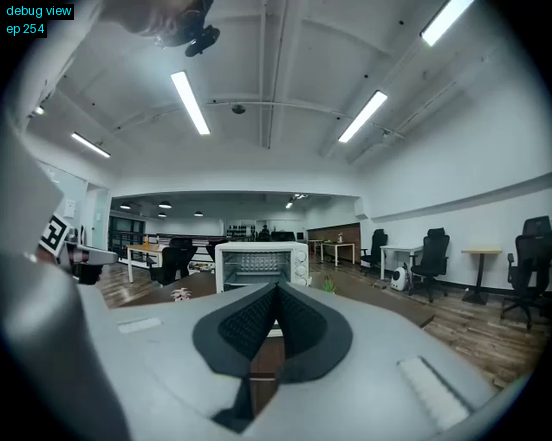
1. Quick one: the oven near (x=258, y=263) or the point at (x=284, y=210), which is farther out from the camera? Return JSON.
{"answer": "point at (x=284, y=210)"}
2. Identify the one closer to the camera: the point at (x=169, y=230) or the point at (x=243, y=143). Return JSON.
{"answer": "point at (x=243, y=143)"}
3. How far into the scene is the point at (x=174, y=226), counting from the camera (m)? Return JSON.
{"answer_m": 4.33}
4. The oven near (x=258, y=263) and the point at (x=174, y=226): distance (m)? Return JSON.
{"answer_m": 5.21}
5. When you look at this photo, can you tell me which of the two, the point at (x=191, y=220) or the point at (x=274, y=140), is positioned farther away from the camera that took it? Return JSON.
{"answer": "point at (x=191, y=220)"}
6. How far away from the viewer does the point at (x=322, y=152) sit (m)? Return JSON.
{"answer_m": 3.27}
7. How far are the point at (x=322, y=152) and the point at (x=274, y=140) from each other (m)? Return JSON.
{"answer_m": 1.33}
